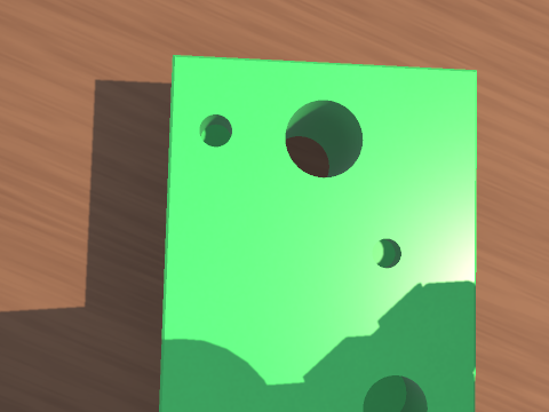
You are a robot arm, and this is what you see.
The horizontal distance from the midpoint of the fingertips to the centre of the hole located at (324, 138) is 3.8 cm.
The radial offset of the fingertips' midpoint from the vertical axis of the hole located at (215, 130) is 4.0 cm.
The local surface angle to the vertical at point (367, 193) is 90 degrees.
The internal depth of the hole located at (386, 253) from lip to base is 0.5 cm.
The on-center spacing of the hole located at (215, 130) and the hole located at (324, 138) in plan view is 2.0 cm.
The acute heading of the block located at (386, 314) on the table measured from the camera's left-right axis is 88 degrees.
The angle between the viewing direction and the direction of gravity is 6 degrees.
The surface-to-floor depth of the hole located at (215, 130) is 1.0 cm.
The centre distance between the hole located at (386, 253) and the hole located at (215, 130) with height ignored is 3.8 cm.
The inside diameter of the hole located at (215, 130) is 0.6 cm.
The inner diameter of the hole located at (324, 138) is 1.4 cm.
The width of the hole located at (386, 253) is 0.5 cm.
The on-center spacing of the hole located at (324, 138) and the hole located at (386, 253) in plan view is 2.4 cm.
